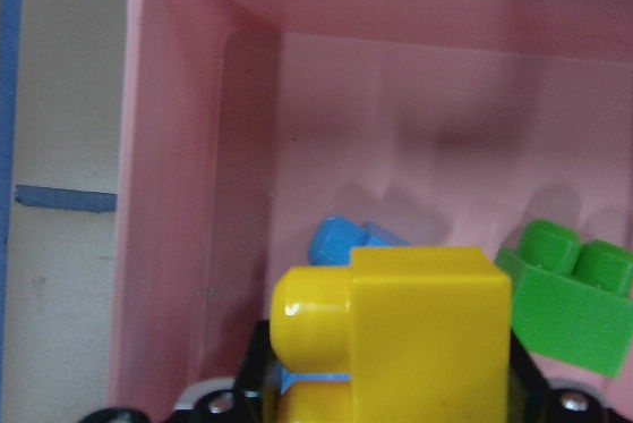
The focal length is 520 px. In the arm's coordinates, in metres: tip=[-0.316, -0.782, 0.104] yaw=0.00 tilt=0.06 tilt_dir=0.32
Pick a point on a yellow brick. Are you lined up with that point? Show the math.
Yellow brick: at (401, 332)
Going straight down, the gripper lands at: (387, 340)
Error right in the image ≈ 0.000 m
Error up in the image ≈ 0.014 m
Image right, in the arm's axes = (cos(yaw), sin(yaw)) = (cos(0.00), sin(0.00)) = (1.000, 0.000)
Image up, in the arm's axes = (-sin(yaw), cos(yaw)) = (0.000, 1.000)
Move = error right * image right + error up * image up = 0.000 * (1.000, 0.000) + 0.014 * (0.000, 1.000) = (0.000, 0.014) m
Target = tip + move = (-0.316, -0.782) + (0.000, 0.014) = (-0.316, -0.768) m
Length of the move = sqrt(0.000^2 + 0.014^2) = 0.014 m
Lined up (within 0.02 m)? 0.014 < 0.02, so yes
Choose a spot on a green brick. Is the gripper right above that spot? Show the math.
Green brick: at (571, 298)
Going straight down, the gripper lands at: (387, 340)
Error right in the image ≈ 0.092 m
Error up in the image ≈ -0.015 m, after correcting for the viewing angle (in raw pixels, the point is above the landing spot)
Image right, in the arm's axes = (cos(yaw), sin(yaw)) = (cos(0.00), sin(0.00)) = (1.000, 0.000)
Image up, in the arm's axes = (-sin(yaw), cos(yaw)) = (0.000, 1.000)
Move = error right * image right + error up * image up = 0.092 * (1.000, 0.000) + (-0.015) * (0.000, 1.000) = (0.092, -0.015) m
Target = tip + move = (-0.316, -0.782) + (0.092, -0.015) = (-0.224, -0.797) m
Length of the move = sqrt(0.092^2 + (-0.015)^2) = 0.093 m
Lined up (within 0.02 m)? 0.093 >= 0.02, so no
